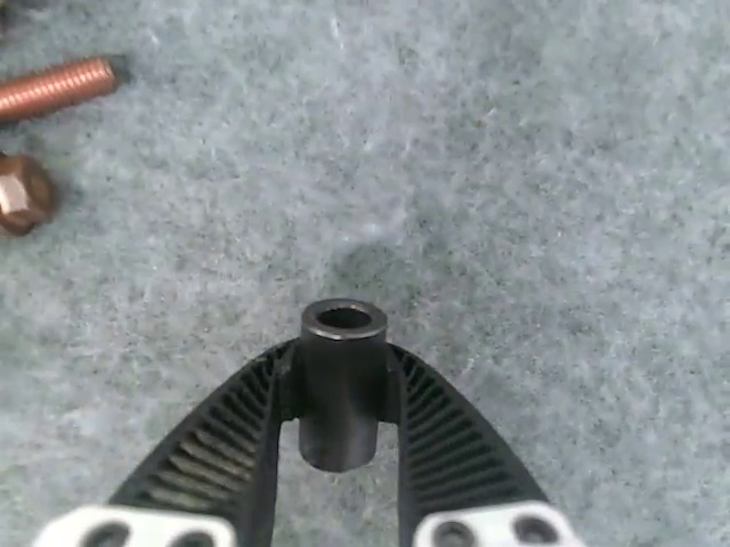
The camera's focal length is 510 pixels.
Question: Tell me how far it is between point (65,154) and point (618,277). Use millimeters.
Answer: around 161 millimeters

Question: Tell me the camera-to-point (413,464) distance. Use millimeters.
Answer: around 90 millimeters

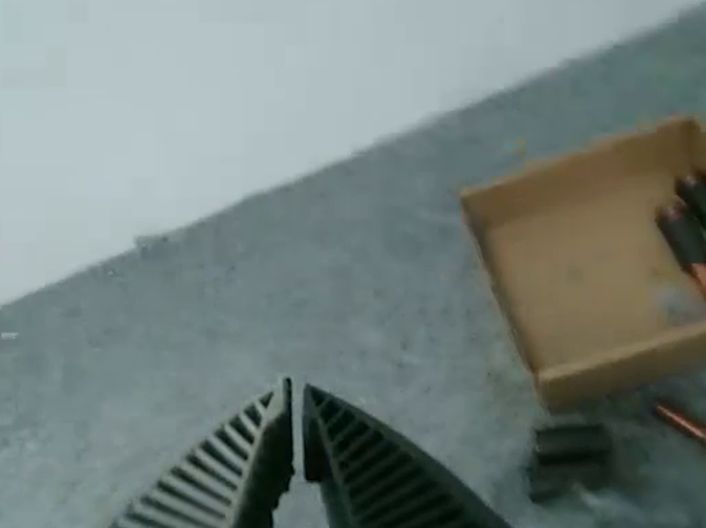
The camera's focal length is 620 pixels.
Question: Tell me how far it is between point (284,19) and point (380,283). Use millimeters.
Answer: around 222 millimeters

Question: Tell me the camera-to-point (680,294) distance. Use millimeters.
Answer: around 374 millimeters

